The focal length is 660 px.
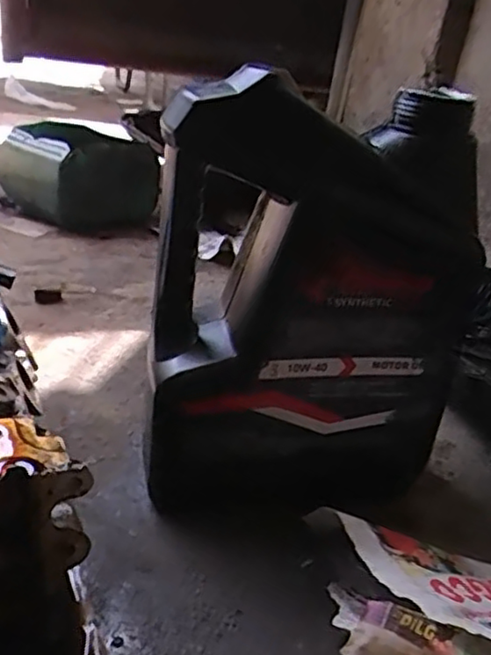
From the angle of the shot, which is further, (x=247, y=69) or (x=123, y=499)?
(x=123, y=499)

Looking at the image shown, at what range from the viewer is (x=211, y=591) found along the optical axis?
40.1cm

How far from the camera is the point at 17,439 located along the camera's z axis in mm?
327

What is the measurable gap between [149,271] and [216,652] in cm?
56.5

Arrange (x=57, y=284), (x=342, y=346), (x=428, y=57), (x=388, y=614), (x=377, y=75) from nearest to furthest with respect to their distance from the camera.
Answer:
(x=388, y=614), (x=342, y=346), (x=57, y=284), (x=428, y=57), (x=377, y=75)

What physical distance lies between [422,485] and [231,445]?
0.582 feet

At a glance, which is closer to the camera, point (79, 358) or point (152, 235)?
point (79, 358)

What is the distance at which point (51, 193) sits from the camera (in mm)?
943

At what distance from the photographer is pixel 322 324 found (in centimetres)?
40.6

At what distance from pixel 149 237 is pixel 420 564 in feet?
2.258

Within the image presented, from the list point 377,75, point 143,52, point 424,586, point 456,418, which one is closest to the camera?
point 424,586

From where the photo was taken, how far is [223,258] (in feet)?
3.104

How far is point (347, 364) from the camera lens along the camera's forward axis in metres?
0.423

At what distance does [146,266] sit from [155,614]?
1.817 ft

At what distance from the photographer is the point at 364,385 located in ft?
1.417

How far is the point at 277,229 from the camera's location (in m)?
0.403

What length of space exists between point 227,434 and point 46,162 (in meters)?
0.647

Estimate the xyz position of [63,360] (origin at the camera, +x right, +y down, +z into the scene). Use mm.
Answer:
(-174, 31, 629)

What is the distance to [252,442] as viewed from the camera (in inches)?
17.20

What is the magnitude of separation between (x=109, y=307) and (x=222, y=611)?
41.5 centimetres

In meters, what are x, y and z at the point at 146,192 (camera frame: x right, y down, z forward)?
(-0.157, -0.213, 1.045)

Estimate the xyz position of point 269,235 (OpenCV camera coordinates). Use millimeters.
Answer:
(15, -57, 410)

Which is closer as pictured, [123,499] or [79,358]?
[123,499]
